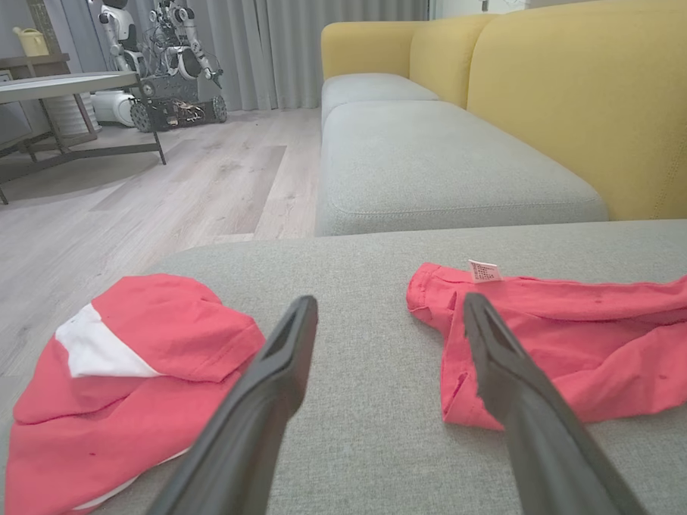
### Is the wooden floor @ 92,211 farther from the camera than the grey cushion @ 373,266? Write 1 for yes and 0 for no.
1

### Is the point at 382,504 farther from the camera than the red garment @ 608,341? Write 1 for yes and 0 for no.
0

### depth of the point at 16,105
221.6cm or so.

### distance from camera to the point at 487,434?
Roughly 22.5cm from the viewpoint.

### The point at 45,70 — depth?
I'd estimate 239.9cm.

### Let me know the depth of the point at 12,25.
The depth is 257.5cm.

